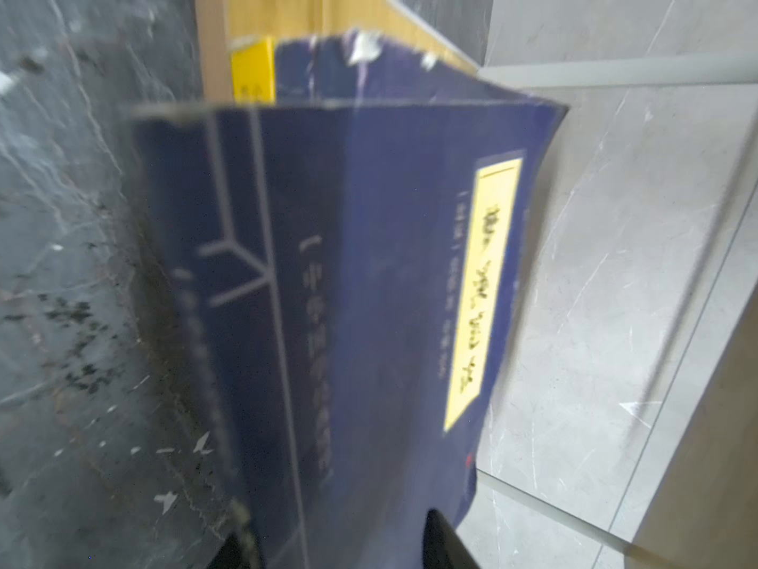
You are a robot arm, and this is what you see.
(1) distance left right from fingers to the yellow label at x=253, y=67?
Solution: Left by 2.4 centimetres
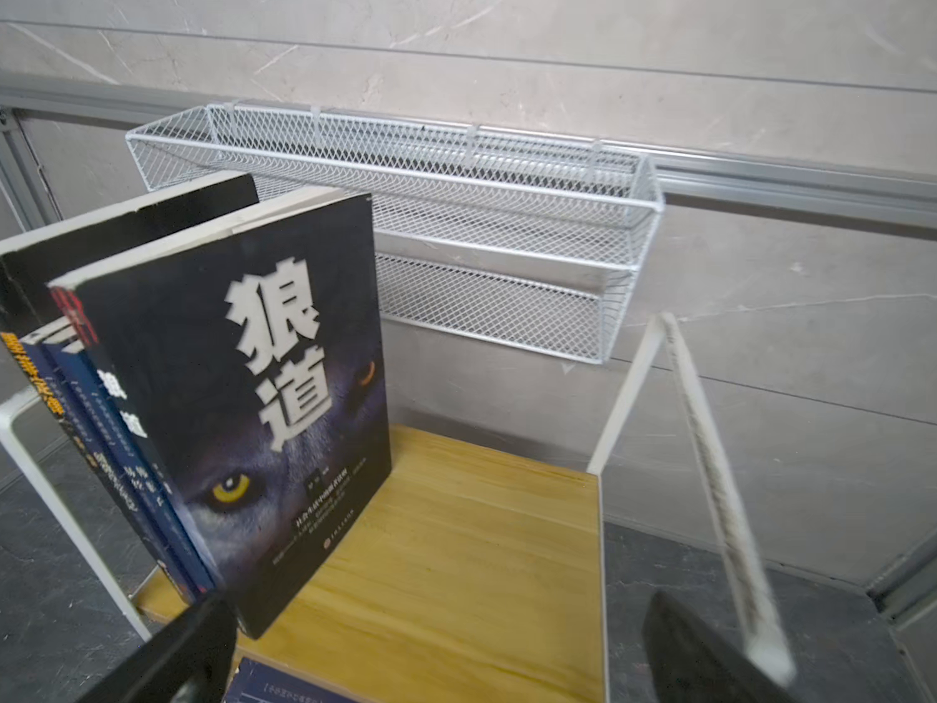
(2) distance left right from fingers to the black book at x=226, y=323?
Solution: Left by 9.5 centimetres
